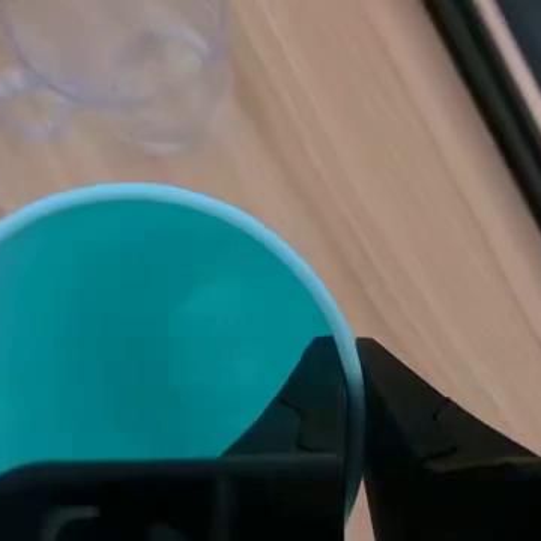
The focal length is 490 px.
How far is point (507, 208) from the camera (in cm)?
30.4
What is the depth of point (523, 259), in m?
0.306
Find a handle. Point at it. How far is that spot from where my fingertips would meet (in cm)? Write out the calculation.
Where the fingertips would meet: pixel (356, 356), depth ≈ 10.9 cm
Handle: pixel (30, 107), depth ≈ 25.3 cm
Forward = object depth - fingertip depth = 25.3 - 10.9 = 14.4 cm
Right of the fingertips ≈ -15.6 cm
Down from the fingertips ≈ -10.6 cm
Distance = √(forward² + right² + down²) = √(14.4² + (-15.6)² + (-10.6)²) = 23.7 cm
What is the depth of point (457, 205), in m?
0.299
